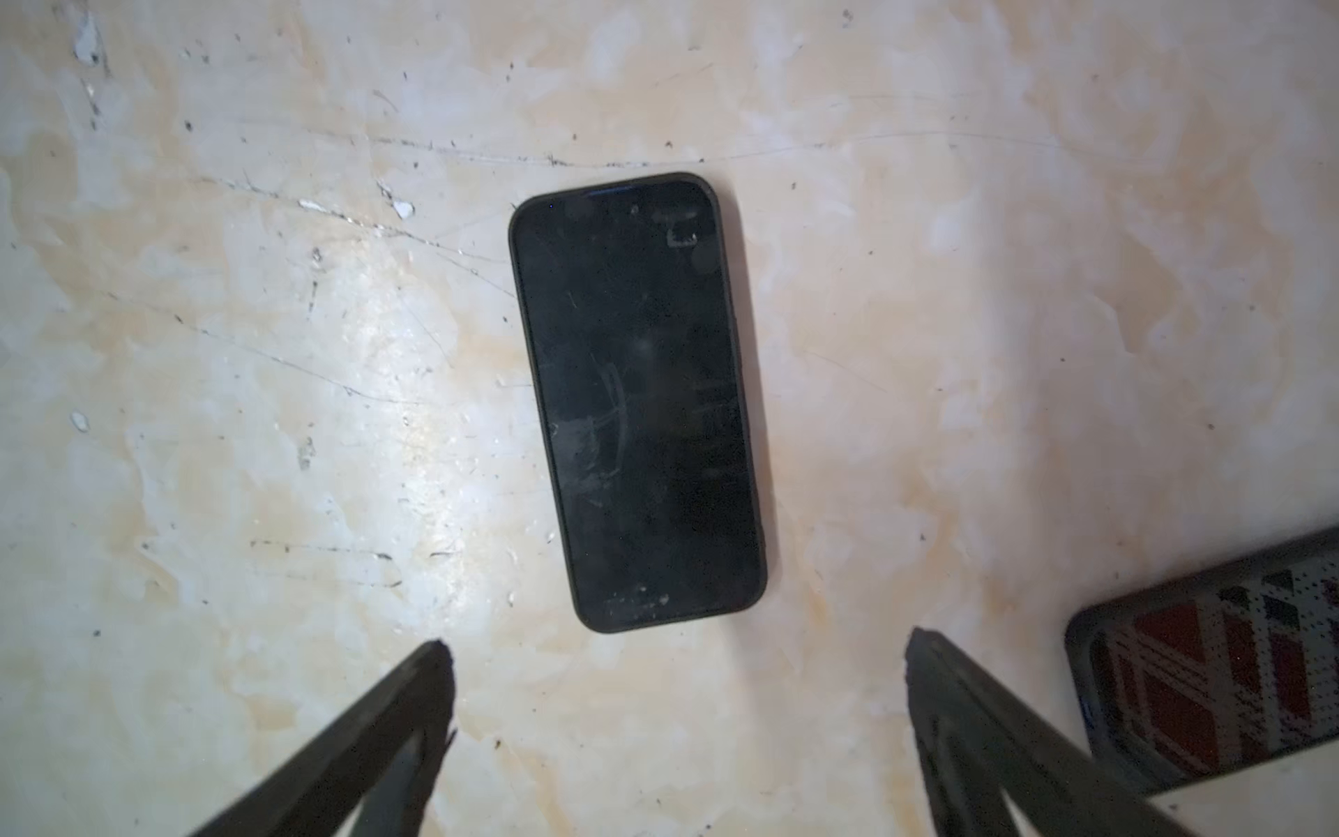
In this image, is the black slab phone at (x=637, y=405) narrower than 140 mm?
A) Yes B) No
A

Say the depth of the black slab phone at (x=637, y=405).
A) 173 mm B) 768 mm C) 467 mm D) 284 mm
A

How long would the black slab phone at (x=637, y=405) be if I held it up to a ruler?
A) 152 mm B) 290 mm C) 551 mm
A

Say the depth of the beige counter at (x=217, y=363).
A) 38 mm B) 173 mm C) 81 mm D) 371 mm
B

